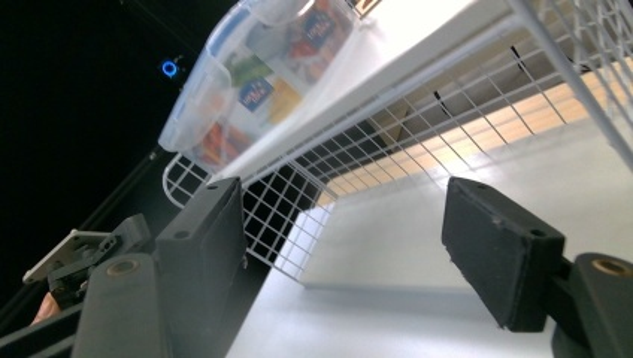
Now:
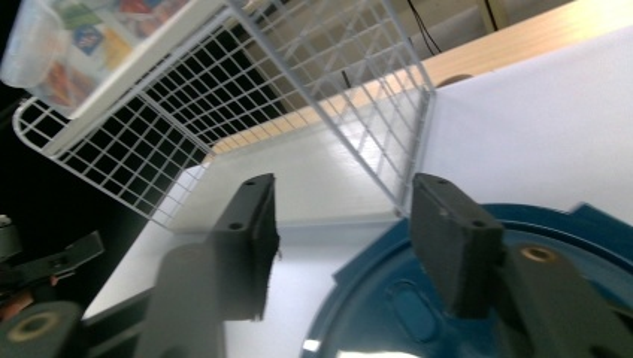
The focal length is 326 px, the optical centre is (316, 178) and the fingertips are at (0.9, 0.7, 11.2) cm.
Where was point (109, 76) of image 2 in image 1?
[271, 130]
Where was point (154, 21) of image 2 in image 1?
[321, 63]
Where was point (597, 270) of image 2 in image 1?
out of view
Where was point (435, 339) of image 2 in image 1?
out of view
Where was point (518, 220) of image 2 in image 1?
out of view
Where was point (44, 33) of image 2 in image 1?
[211, 94]
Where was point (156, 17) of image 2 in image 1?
[322, 57]
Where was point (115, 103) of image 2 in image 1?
[276, 160]
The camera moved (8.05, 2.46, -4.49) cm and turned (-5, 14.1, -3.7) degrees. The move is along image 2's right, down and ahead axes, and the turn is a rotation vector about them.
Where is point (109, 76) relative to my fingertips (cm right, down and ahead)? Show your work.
In image 1: (271, 130)
Lens distortion: small
With the camera's turn undone = (271, 130) rotated by (5, -14.1, 3.7) degrees = (187, 90)
Disparity in x = 187 - 109 = 78 px
Pixels from centre = 187 - 316 = -129 px
Depth = (focal length * move right - pixels from centre * move ahead) / disparity = (326 * 8.05 - (-129) * (-4.49)) / 78 = (2624.3 - 579.21) / 78 = 2045.09 / 78 = 26.2 cm
Right of the camera ≈ -16.8 cm
Down from the camera ≈ -8.3 cm
From the fingertips = (right, down, depth) - fingertips = (-16.8, -8.3, 26.2) - (0.9, 0.7, 11.2) = (-17.7, -9.0, 15.0) cm
Is that point where the fingertips would close? no
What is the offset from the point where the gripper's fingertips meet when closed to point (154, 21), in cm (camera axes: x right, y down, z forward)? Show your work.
In image 1: (321, 63)
Lens distortion: small
With the camera's turn undone = (321, 63) rotated by (5, -14.1, 3.7) degrees = (247, 24)
Disparity in x = 247 - 154 = 93 px
Pixels from centre = 247 - 316 = -69 px
Depth = (focal length * move right - pixels from centre * move ahead) / disparity = (326 * 8.05 - (-69) * (-4.49)) / 93 = (2624.3 - 309.81) / 93 = 2314.49 / 93 = 24.9 cm
Right of the camera ≈ -12.4 cm
Down from the camera ≈ -12.1 cm
From the fingertips = (right, down, depth) - fingertips = (-12.4, -12.1, 24.9) - (0.9, 0.7, 11.2) = (-13.3, -12.8, 13.7) cm
Is that point where the fingertips would close? no
